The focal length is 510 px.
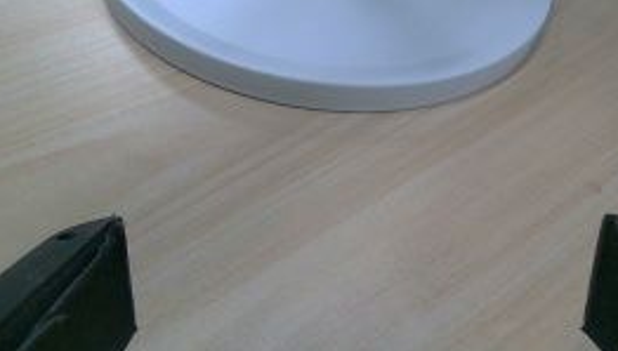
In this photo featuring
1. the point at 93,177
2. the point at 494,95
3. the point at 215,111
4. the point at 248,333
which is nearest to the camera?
the point at 248,333

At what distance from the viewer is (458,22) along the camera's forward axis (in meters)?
0.21

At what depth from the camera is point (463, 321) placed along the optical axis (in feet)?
0.47

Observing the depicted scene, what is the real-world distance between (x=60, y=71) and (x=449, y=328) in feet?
0.53

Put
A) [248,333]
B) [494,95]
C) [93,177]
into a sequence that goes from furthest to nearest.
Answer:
[494,95] > [93,177] > [248,333]

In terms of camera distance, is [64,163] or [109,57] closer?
[64,163]

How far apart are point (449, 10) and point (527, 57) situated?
0.129 feet

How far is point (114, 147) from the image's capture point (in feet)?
0.56

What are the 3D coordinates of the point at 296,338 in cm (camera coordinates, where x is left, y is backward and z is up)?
(0.3, -13.6, -4.4)

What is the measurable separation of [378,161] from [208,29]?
8.1cm

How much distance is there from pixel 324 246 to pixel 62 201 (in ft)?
0.27

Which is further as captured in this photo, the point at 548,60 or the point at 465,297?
the point at 548,60

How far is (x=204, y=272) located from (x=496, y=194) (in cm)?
10.0

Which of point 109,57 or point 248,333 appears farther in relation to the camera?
point 109,57

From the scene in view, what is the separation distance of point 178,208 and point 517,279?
0.11 m

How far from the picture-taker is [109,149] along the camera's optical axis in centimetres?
17.0

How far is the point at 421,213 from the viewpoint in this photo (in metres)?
0.17

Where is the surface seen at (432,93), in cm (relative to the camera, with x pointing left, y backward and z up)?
(-4.6, -19.2, 3.0)

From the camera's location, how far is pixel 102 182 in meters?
0.16

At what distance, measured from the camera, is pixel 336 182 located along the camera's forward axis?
0.557 ft

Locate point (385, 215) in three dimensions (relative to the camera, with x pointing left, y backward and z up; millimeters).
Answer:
(-25, -164, -13)

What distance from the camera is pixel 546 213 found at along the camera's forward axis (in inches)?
6.71

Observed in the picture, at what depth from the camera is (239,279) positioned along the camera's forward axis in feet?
0.48
